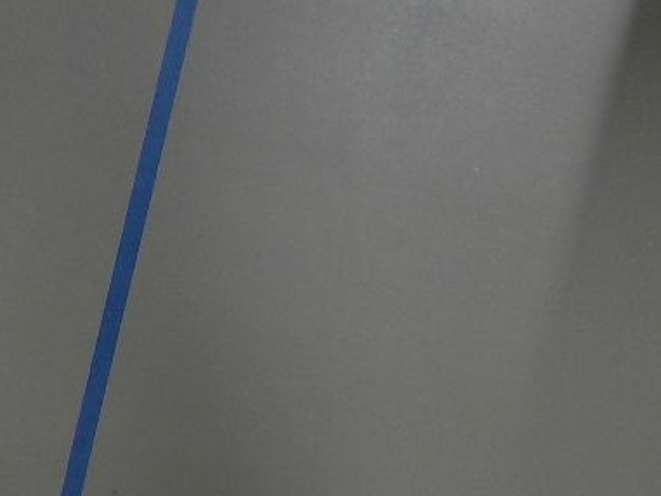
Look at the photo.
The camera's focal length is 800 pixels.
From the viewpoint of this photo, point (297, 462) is 39.3 cm away.
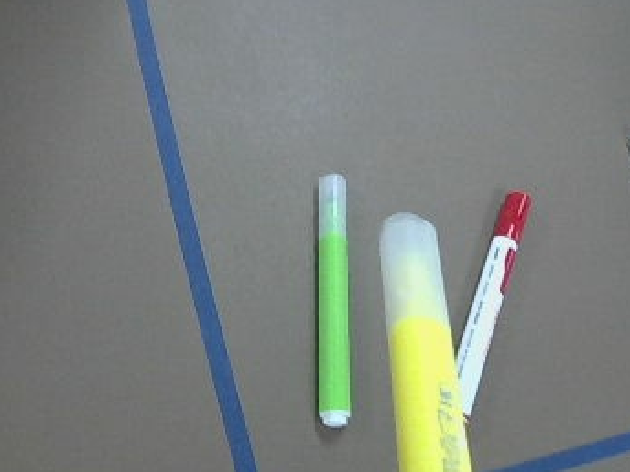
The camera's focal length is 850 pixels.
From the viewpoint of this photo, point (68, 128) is 45.6 cm away.
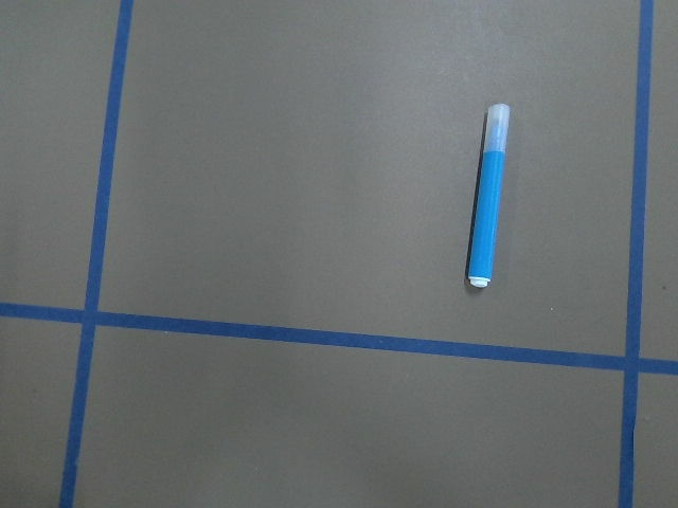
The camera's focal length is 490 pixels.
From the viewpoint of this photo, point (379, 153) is 36.6 cm away.
